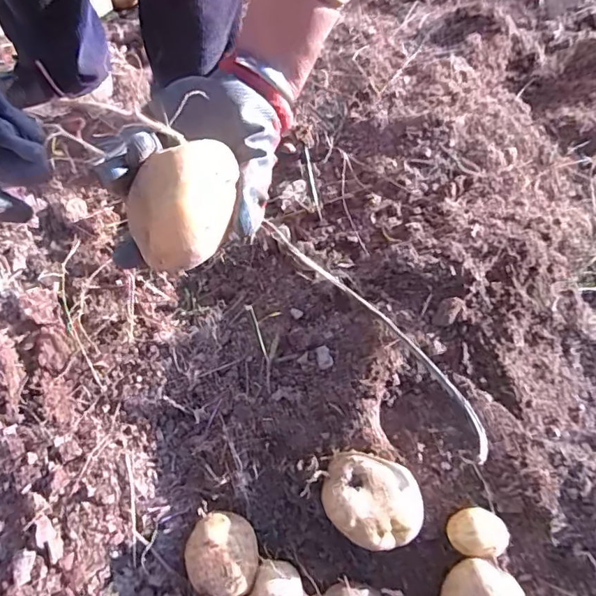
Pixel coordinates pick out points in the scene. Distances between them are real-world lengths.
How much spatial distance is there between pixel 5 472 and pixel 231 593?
0.804 ft

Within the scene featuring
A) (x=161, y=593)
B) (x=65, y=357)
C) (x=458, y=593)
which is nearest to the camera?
(x=458, y=593)

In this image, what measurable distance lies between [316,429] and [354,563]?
116 millimetres

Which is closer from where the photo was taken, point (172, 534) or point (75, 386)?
point (172, 534)

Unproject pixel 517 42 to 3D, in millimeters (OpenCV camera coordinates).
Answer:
(314, -374, 790)

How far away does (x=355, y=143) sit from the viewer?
2.045ft

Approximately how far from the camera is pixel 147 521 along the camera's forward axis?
468 mm

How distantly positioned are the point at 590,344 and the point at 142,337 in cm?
44.1

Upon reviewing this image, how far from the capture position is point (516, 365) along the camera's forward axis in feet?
1.602

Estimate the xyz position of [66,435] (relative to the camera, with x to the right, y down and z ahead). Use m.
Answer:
(-0.232, 0.137, 0.490)

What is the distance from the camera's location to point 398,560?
46.0 centimetres

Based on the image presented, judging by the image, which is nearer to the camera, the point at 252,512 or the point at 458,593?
the point at 458,593

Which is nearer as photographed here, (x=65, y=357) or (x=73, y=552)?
(x=73, y=552)

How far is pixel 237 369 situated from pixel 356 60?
456 mm

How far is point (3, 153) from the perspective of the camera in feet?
1.137

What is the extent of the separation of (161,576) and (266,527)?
0.345 ft

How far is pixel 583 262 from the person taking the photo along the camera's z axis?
0.536 m

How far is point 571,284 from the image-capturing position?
1.690 ft

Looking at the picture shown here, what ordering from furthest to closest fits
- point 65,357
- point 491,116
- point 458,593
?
point 491,116 → point 65,357 → point 458,593

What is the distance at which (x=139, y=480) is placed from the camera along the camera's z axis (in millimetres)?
482

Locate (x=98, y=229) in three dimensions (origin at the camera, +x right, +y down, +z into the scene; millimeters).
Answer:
(-236, -81, 581)

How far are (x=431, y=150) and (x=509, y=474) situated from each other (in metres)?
0.345

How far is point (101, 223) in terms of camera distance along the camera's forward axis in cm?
58.5
